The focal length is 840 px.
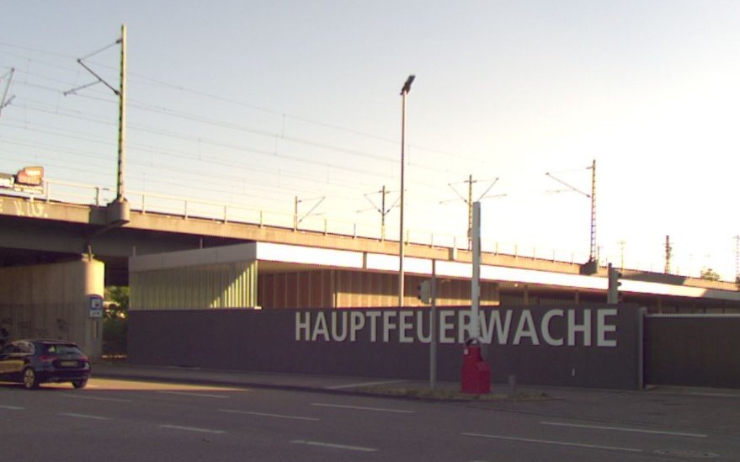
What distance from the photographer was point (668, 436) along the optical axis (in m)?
14.5

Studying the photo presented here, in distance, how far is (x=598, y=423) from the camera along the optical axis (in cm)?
1700

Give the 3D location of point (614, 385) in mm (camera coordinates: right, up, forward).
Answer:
(6757, -4177, 23639)

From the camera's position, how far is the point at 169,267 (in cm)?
3578

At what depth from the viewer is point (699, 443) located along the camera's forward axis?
13.5m

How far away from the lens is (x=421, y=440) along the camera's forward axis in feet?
42.1

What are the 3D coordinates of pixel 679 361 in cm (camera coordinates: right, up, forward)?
(839, -348, 2331)

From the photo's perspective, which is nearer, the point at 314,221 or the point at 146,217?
the point at 146,217

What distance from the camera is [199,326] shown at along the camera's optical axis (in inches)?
1345

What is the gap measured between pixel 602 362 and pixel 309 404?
8653mm

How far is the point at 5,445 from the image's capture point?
36.2 ft

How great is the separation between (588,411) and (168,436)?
10.3 meters

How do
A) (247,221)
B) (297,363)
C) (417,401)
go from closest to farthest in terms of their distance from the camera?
(417,401)
(297,363)
(247,221)

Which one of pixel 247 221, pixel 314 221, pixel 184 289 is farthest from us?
pixel 314 221

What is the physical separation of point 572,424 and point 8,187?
2726 cm

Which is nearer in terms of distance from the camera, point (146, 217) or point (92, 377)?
point (92, 377)

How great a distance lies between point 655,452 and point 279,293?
29.3 meters

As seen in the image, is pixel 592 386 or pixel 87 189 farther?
pixel 87 189

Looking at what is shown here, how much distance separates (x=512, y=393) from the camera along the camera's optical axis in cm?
2123

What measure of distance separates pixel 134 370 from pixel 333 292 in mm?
9442

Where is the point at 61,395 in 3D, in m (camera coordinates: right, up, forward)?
(-8.43, -4.34, 22.06)

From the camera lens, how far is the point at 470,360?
2157cm

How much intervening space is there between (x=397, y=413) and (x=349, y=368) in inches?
431
